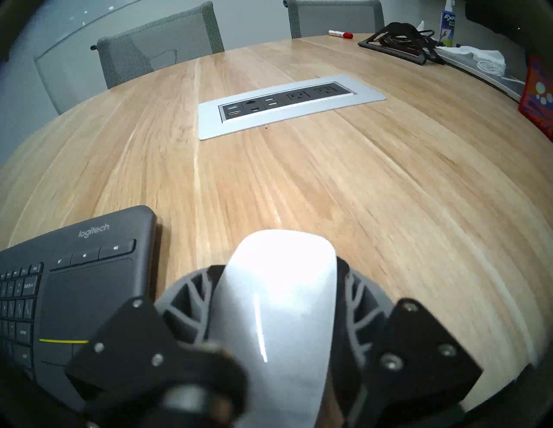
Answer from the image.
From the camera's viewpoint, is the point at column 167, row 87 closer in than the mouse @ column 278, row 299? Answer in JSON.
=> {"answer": false}
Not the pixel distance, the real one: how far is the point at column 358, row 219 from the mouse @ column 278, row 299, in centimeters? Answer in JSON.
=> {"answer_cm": 7.7}
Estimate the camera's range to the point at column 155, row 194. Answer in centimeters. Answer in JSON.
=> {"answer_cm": 18.0}
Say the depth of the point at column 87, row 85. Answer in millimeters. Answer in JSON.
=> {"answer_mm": 1792}
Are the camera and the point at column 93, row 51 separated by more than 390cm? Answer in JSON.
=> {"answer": false}
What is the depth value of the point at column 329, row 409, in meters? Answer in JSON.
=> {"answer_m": 0.072}
